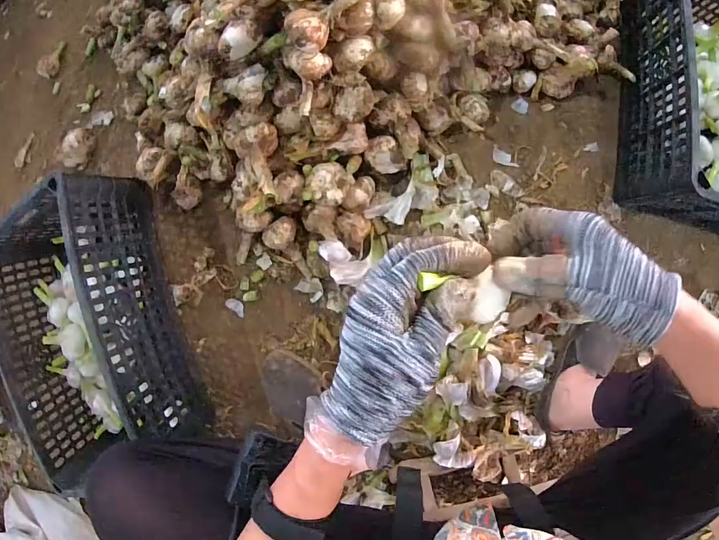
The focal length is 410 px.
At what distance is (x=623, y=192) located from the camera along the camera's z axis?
0.549 metres

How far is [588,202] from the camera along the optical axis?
1.869 ft

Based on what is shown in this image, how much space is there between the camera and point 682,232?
54.5 centimetres

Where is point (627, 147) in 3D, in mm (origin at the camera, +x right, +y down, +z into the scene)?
(414, -215, 535)

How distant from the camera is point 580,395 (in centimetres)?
50.2

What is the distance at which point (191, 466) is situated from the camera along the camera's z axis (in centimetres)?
32.3

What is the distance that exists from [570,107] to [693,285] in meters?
0.388

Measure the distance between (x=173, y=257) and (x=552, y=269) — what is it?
0.623 metres

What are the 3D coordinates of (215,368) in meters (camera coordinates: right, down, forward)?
(-0.256, 0.159, 0.663)

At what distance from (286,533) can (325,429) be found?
89 mm

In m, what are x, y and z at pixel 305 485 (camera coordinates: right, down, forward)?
(-0.041, 0.136, 0.238)

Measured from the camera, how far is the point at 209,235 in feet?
2.189

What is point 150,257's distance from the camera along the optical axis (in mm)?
648

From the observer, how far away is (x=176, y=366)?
0.624 meters

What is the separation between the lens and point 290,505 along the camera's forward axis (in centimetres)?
24.0

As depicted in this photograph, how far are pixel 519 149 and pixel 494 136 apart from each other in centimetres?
4.4
